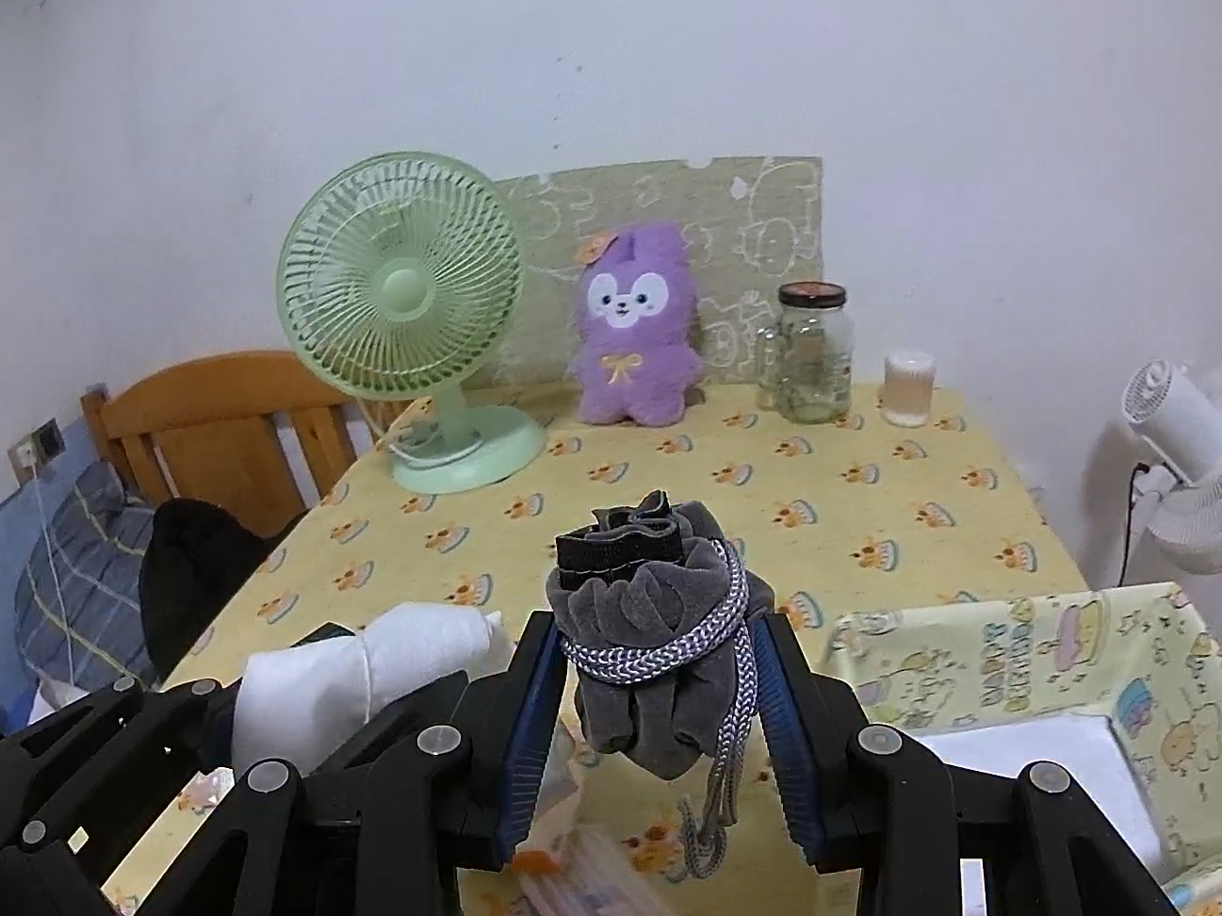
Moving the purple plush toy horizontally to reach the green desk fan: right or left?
left
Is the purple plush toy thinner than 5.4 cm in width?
No.
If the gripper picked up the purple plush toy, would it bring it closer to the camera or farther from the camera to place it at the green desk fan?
closer
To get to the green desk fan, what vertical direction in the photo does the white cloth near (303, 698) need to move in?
up
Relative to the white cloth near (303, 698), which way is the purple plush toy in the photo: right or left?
right
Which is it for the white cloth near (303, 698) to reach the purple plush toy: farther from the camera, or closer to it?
farther
